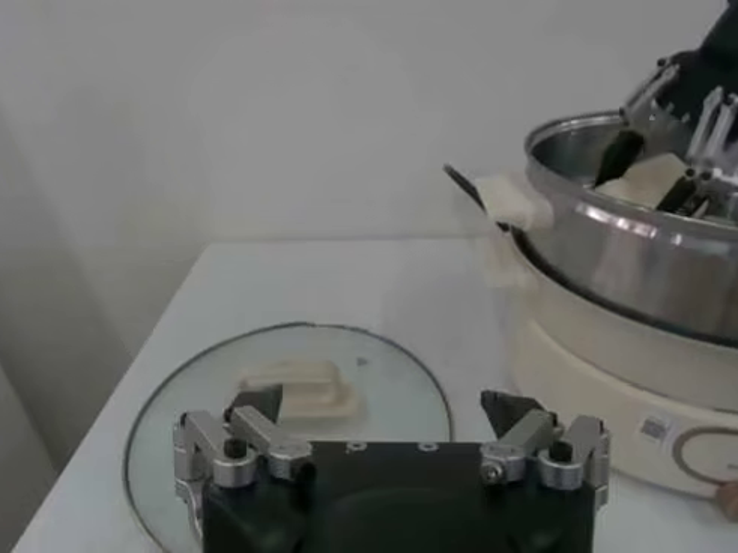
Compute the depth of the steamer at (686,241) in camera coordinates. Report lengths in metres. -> About 0.297 m.
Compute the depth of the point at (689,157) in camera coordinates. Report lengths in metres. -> About 0.331 m.
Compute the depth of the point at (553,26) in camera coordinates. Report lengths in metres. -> About 0.598 m.
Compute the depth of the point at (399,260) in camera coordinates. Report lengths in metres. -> About 0.695 m.
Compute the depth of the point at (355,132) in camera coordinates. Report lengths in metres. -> About 0.667 m.
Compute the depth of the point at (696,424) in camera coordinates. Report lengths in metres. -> About 0.347 m.
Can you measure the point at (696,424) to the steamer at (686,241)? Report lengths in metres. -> About 0.140 m.
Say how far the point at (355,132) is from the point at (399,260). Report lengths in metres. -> About 0.183 m.
